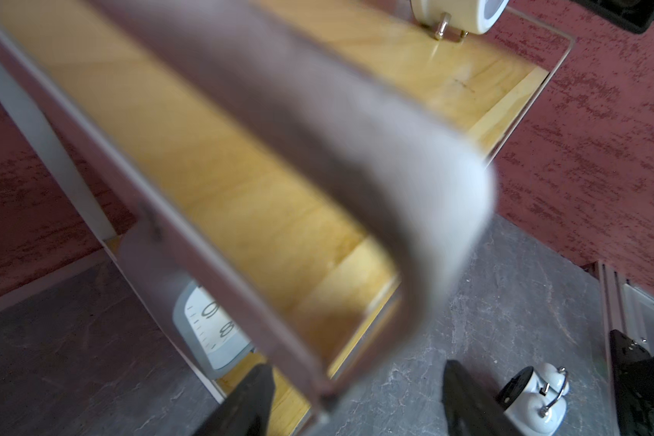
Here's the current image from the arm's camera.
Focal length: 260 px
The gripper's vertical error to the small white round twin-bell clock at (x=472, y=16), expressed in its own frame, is 12 cm up.
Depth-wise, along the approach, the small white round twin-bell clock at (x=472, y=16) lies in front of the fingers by 13 cm.
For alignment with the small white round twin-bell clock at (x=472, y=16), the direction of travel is right.
